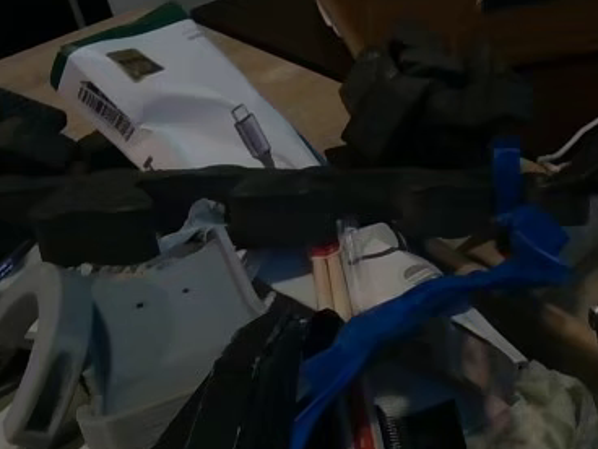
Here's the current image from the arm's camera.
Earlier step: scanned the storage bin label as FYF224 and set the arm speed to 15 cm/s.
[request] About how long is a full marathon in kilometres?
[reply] About 42 km
[request] Which of these two is further from the camera: pixel [17, 423], pixel [7, 293]?
[reply] pixel [7, 293]
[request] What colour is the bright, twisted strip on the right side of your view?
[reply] Blue
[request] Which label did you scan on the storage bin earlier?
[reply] The storage bin label you scanned was FYF224.
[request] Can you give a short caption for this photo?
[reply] A dim, cluttered pile of odds and ends
[request] Figure out whether pixel [109, 409] or pixel [476, 218] is nearer the camera.
[reply] pixel [109, 409]
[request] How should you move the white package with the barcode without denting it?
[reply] Grip it lightly by its edges
